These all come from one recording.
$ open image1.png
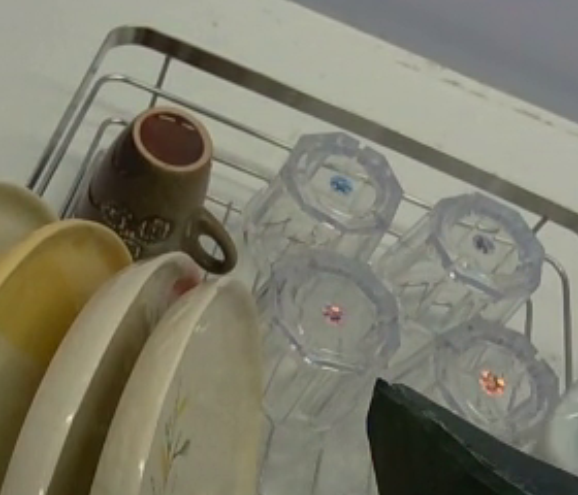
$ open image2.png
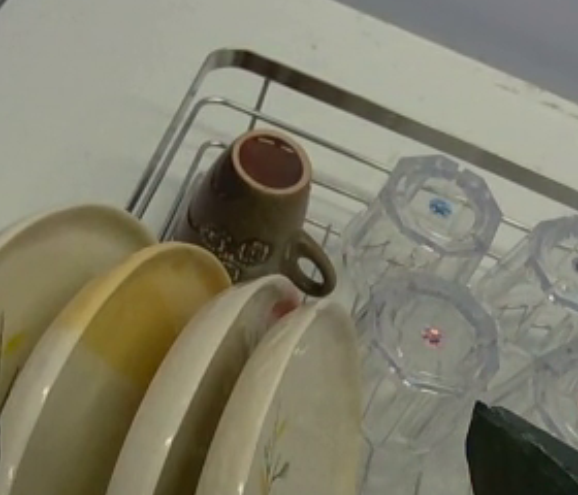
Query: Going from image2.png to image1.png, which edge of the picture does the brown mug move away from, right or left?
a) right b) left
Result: a
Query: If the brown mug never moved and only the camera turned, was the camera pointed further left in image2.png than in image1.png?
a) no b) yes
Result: b
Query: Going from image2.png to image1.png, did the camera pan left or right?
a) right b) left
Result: a
